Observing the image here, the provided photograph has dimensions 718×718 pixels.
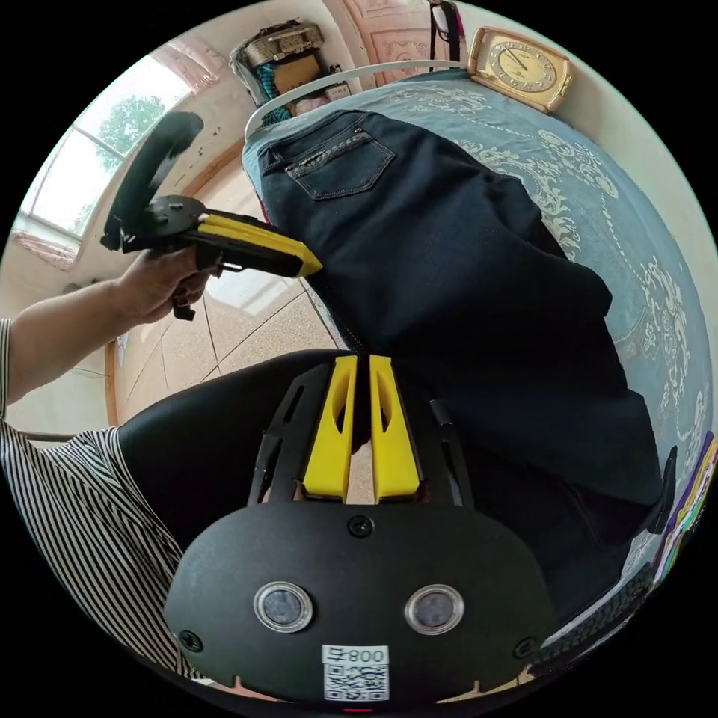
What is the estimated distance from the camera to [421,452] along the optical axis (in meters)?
0.07

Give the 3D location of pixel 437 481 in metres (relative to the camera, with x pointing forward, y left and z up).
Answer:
(0.060, -0.024, -0.038)

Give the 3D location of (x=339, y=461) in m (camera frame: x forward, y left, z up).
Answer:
(0.066, 0.008, -0.032)

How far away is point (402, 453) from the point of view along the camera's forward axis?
6.9 centimetres

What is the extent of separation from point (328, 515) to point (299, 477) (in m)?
0.02

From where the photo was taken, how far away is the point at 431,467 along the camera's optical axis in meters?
0.06

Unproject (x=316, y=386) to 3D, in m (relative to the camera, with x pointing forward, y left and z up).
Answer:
(0.095, 0.021, -0.010)

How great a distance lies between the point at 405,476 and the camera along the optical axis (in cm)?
6.2

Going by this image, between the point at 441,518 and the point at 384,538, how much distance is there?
1.6 centimetres

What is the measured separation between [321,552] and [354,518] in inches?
0.49

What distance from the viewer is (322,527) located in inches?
1.69

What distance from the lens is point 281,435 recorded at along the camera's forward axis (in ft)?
0.24

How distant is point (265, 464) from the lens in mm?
64

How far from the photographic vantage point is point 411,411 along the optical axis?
8.4cm

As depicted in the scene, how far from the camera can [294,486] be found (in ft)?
0.19
